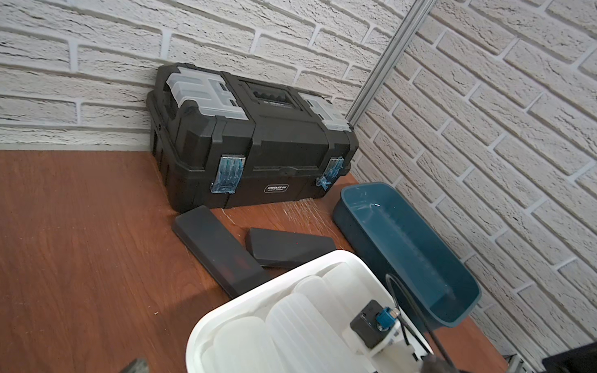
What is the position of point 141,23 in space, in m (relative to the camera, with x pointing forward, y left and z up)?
(0.459, 0.257, 0.247)

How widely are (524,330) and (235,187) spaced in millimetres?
738

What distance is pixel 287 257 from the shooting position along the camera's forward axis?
507 millimetres

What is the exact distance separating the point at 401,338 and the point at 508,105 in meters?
0.623

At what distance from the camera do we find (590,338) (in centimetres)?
56.8

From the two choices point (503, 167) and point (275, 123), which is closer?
point (275, 123)

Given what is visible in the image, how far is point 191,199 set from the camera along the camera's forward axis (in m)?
0.480

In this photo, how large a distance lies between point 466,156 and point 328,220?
0.381 m

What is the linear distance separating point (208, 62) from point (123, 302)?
0.440 metres

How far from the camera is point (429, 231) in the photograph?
2.418 feet

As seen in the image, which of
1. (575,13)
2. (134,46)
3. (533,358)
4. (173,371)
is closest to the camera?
(173,371)

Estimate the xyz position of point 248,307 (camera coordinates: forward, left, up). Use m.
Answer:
(0.368, 0.070, -0.159)

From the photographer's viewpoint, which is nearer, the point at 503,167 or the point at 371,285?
the point at 371,285

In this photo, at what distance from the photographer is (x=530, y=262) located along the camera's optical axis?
0.633 meters

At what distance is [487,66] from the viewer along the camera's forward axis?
0.675 meters

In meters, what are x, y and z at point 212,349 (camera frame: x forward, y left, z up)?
(0.317, 0.104, -0.187)

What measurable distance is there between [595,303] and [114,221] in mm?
918

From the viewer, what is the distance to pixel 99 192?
44.8cm

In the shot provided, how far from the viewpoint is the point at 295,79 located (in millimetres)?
721

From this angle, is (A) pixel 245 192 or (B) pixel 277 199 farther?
(B) pixel 277 199

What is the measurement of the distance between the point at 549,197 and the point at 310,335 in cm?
58.5

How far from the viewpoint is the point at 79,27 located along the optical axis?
417 mm

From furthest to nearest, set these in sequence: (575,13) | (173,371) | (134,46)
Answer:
(575,13), (134,46), (173,371)
